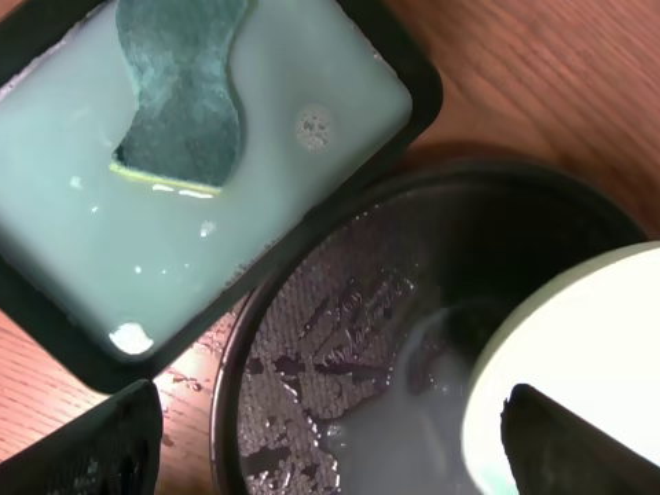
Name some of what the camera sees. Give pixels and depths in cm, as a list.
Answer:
- sponge (183, 95): 24.8 cm

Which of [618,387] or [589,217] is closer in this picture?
[618,387]

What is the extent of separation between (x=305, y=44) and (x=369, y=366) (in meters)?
0.216

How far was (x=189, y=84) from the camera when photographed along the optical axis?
249 mm

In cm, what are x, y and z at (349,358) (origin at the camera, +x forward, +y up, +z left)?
(30.8, -7.6, -1.4)

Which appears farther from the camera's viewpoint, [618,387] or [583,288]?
[618,387]

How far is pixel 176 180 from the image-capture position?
251 mm

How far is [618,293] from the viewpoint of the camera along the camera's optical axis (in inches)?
8.56

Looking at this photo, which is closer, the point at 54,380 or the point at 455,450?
the point at 54,380

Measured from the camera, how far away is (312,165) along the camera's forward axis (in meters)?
0.287

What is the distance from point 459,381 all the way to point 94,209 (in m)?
0.271

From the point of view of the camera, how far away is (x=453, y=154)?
0.312 metres

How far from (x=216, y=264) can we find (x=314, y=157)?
92 millimetres

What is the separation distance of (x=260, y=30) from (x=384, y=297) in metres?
0.189

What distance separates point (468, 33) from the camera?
306mm

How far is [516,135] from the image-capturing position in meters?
0.319

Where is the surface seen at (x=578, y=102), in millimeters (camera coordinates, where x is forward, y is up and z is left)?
(326, 107, -183)

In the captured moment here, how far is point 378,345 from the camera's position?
1.018ft
